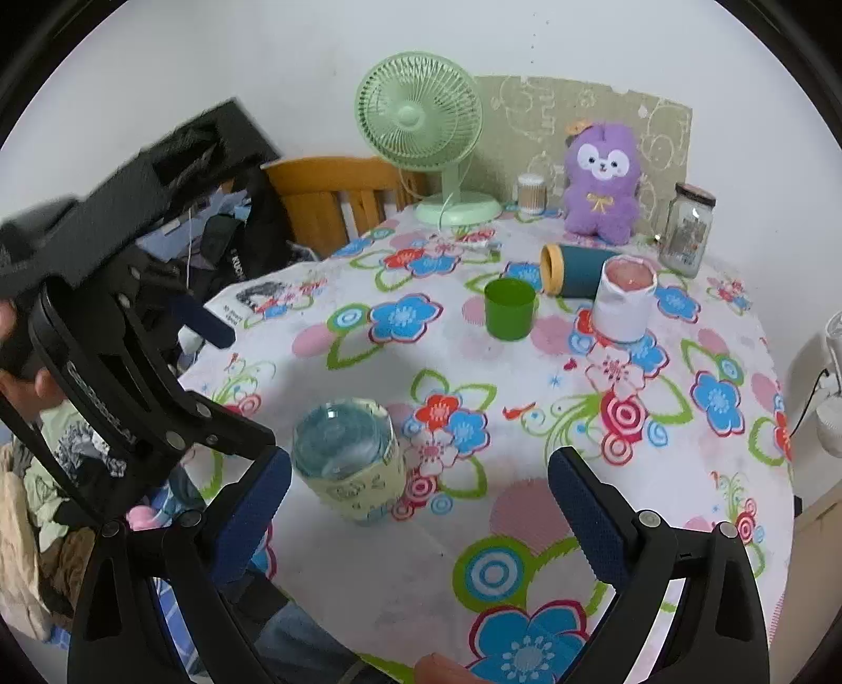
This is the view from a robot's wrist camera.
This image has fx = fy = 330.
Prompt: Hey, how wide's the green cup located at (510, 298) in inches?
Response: approx. 1.9 inches

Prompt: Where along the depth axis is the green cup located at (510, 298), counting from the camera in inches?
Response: approx. 12.9 inches

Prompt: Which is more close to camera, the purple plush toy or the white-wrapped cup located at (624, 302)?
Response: the white-wrapped cup

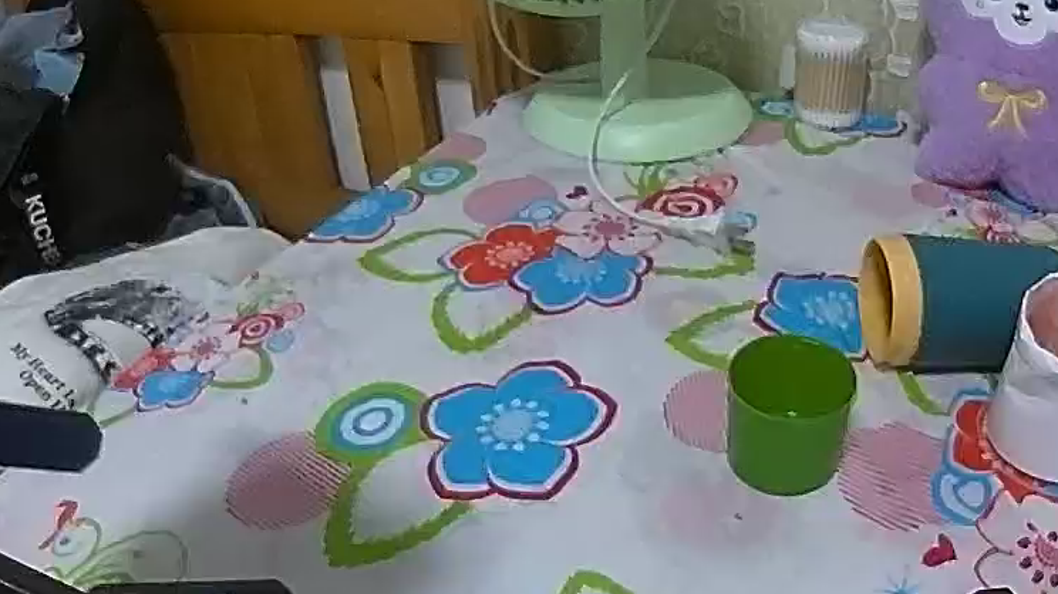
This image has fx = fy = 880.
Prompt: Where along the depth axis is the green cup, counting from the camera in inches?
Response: approx. 14.4 inches

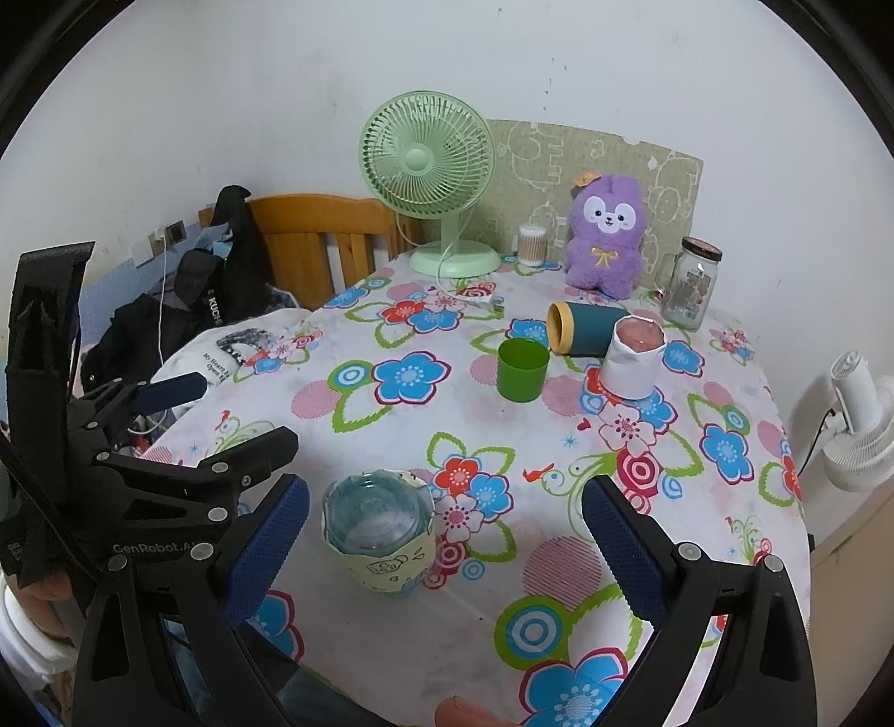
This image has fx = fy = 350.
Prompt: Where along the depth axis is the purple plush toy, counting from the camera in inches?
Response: approx. 18.8 inches

